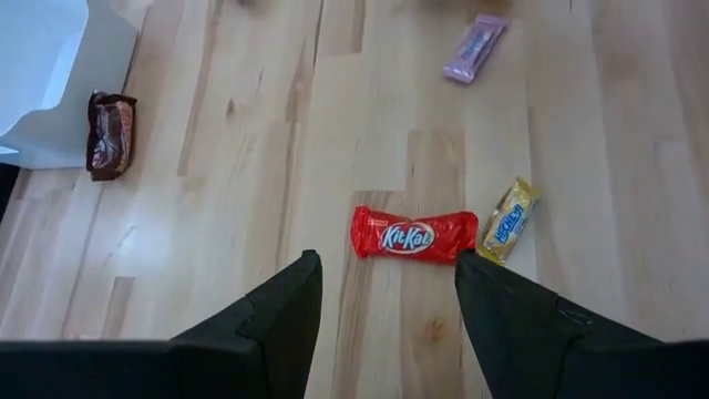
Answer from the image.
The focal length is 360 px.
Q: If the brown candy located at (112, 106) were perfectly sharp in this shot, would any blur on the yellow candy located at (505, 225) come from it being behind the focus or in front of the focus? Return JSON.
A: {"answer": "in front of the focus"}
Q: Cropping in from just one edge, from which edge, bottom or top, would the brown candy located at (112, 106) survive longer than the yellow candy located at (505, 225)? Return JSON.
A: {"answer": "bottom"}
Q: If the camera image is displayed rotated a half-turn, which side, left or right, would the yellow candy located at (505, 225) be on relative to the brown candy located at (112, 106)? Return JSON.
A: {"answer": "left"}
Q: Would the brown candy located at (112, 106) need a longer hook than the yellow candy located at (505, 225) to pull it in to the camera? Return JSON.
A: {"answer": "yes"}
